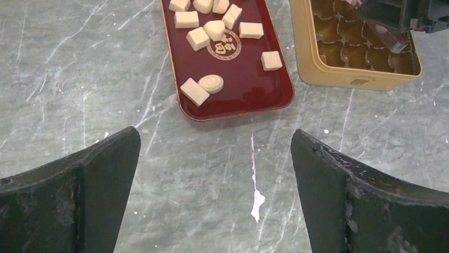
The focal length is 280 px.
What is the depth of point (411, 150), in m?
0.439
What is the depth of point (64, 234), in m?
0.080
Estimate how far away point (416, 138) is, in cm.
44.9
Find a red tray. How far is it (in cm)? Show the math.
Pixel: (257, 90)
Edge pixels: (170, 51), (276, 32)
Size in pixels = sqrt((276 - 170)**2 + (51 - 32)**2) = 108 px
Real size ~ 16.7 cm
Distance from the camera = focal length * real size / size in pixels = 280 * 16.7 / 108 = 43.3 cm
